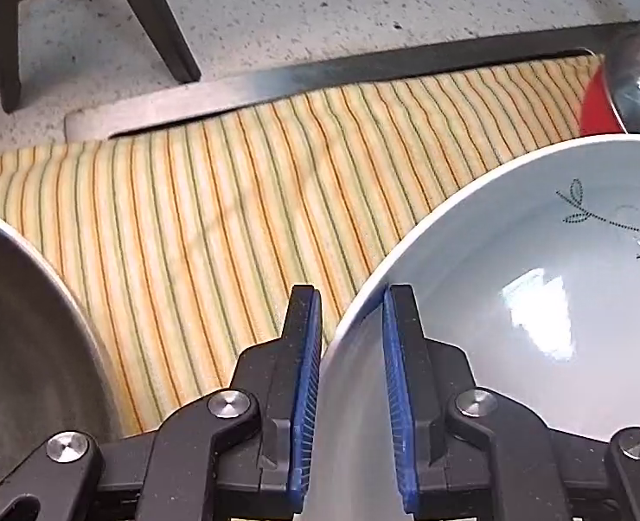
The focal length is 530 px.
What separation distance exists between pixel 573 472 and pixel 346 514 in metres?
0.07

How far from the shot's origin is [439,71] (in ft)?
0.99

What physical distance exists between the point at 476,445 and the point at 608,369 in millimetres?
105

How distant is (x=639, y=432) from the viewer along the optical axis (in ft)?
0.23

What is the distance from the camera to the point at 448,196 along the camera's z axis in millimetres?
244

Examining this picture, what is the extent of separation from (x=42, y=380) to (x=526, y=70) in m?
0.29

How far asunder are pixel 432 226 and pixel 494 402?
0.172 feet

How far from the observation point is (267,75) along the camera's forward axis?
28.0 cm

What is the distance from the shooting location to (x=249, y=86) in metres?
0.28

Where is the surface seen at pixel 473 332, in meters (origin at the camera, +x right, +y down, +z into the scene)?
(0.042, 0.021, 0.145)

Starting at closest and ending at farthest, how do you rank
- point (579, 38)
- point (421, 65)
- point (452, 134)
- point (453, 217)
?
1. point (453, 217)
2. point (452, 134)
3. point (421, 65)
4. point (579, 38)

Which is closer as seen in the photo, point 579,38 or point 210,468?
point 210,468

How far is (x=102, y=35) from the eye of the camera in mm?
275

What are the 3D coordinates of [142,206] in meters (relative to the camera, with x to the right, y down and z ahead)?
(-0.077, -0.021, 0.222)

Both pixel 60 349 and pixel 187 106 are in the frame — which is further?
pixel 187 106

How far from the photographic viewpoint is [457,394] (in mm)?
83

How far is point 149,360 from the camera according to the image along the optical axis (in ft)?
0.67

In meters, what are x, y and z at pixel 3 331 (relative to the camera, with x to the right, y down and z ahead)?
(-0.106, 0.028, 0.157)

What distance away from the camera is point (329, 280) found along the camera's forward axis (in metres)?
0.23

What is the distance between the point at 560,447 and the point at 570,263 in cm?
8.8

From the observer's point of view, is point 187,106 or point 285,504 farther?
point 187,106

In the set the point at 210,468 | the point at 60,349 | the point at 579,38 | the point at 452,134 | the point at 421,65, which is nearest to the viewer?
the point at 210,468

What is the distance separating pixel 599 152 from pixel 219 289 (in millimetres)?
152
